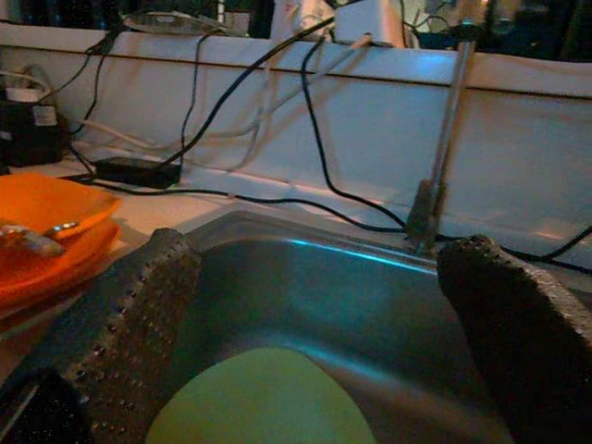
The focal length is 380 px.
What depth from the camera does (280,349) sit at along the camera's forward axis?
0.49 meters

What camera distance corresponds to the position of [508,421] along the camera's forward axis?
0.07 m

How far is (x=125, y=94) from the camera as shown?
637mm

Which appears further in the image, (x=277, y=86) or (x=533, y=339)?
(x=277, y=86)

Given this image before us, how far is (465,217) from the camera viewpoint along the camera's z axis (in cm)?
48.8

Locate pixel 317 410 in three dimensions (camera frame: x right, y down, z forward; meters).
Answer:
(0.023, 0.217, 0.414)

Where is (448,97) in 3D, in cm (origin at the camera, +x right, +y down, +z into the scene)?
(16.8, -13.3, 41.0)

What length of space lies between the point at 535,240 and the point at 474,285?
0.45 meters

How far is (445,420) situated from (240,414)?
9.02 inches

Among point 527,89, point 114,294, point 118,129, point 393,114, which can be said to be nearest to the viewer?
point 114,294

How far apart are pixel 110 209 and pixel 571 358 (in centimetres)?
34.1

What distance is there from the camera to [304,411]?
41.2 centimetres

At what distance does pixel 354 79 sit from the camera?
0.47 meters

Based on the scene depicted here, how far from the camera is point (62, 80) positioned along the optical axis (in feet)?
2.28

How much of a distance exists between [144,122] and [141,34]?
138mm

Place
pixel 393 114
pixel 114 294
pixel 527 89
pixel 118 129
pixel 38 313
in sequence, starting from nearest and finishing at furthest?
pixel 114 294 < pixel 38 313 < pixel 527 89 < pixel 393 114 < pixel 118 129

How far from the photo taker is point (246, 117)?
55.0cm

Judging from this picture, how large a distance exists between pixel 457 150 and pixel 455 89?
0.276 feet

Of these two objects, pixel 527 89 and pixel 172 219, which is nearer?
pixel 527 89

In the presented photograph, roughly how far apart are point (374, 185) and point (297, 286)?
174 mm

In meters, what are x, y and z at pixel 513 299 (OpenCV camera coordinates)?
(0.043, 0.016, 0.074)

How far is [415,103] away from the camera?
0.45m

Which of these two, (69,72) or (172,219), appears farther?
(69,72)
